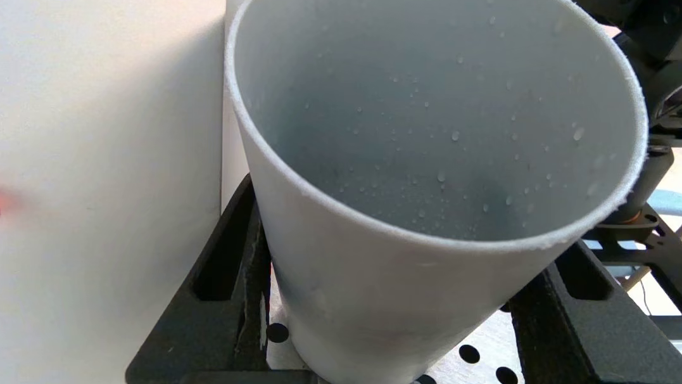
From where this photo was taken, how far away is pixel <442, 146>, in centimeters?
12.3 cm.
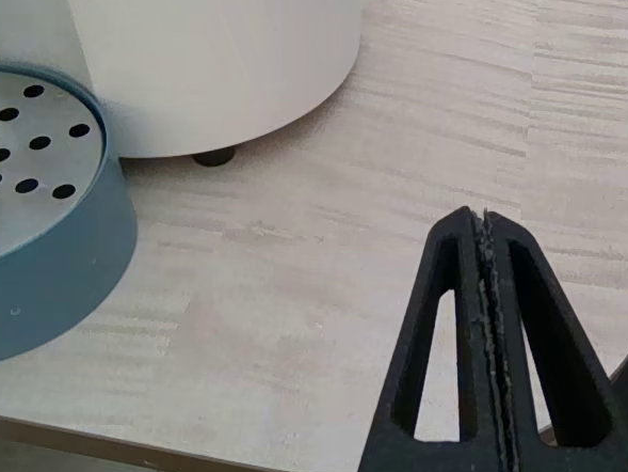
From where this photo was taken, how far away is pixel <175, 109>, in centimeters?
29.7 cm.
